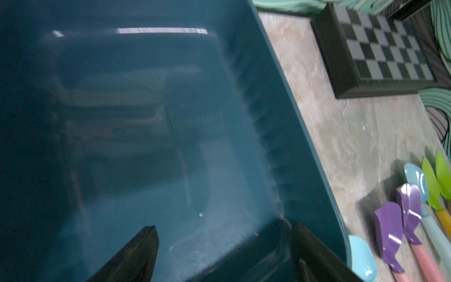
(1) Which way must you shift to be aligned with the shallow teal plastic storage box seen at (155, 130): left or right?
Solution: left
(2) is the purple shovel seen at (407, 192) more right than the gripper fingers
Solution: yes
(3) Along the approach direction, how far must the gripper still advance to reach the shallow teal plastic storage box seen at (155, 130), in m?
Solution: 0.106 m
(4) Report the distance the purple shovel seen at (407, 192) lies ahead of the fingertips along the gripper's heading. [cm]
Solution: 16.3 cm
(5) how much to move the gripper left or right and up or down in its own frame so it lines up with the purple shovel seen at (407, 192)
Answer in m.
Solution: 0.350 m right, then 0.125 m down
